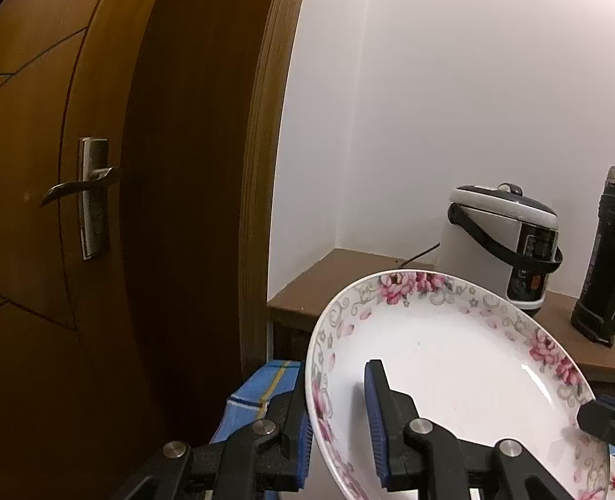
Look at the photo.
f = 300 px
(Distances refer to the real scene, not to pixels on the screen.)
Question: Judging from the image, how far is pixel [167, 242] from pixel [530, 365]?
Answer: The distance is about 38.5 cm.

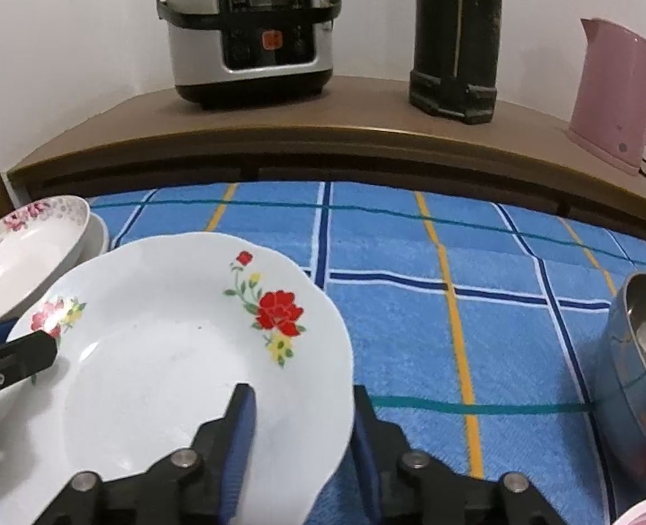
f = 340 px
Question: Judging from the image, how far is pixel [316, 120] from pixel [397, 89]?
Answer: The distance is about 27.2 cm.

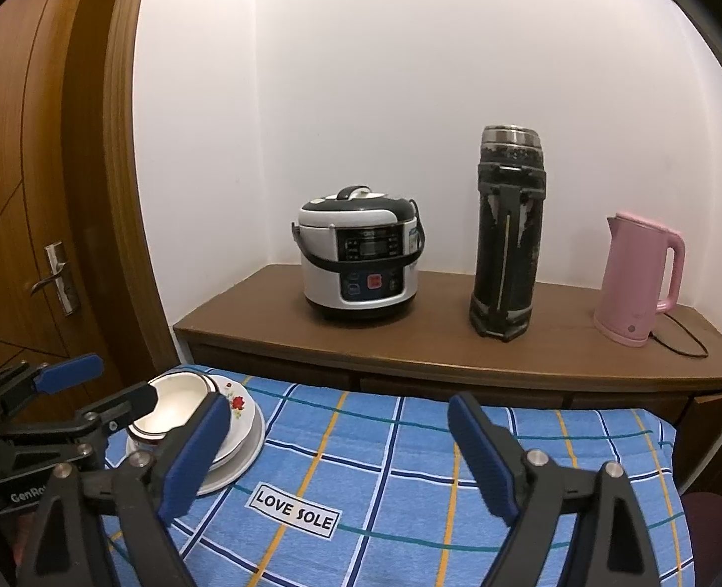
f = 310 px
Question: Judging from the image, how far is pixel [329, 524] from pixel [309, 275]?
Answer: The distance is about 38.4 cm.

